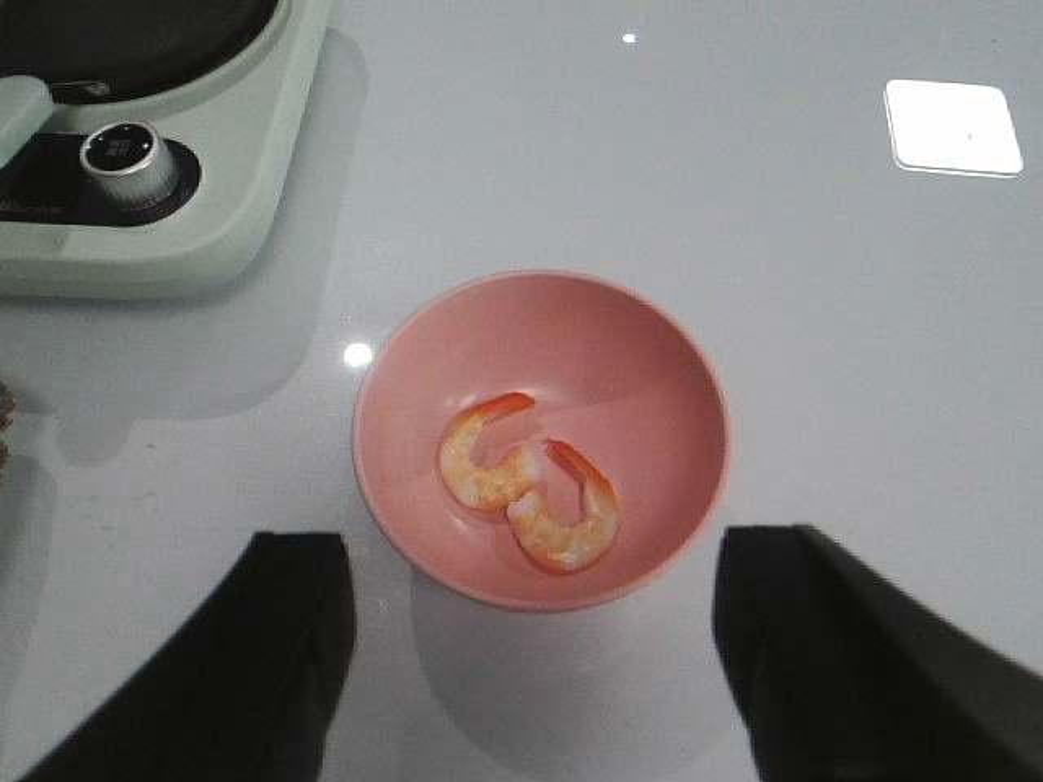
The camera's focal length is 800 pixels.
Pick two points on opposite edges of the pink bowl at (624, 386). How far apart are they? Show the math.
Actual size ~ 13.3 cm
Edge pixels: (354, 441), (729, 441)
Apparent size = 729 - 354 = 375 px
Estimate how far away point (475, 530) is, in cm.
31.9
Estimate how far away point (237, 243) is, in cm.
34.1
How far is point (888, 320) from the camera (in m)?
0.379
